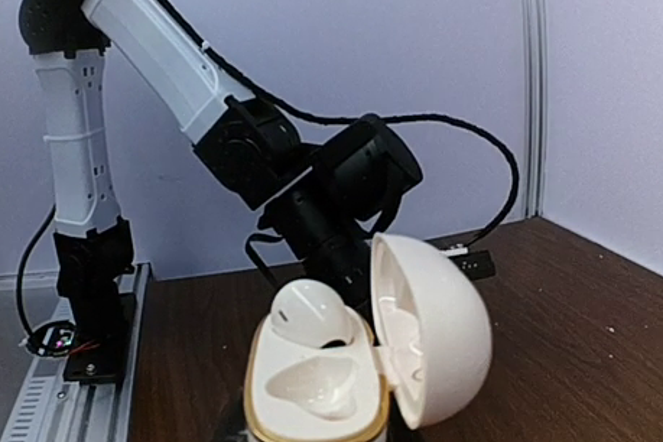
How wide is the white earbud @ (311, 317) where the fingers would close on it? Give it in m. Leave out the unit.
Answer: 0.014
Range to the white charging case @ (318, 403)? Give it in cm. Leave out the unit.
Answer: 6.7
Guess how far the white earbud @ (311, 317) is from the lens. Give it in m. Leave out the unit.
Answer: 0.082
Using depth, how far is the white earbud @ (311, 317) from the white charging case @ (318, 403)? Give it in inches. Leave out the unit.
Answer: 0.7
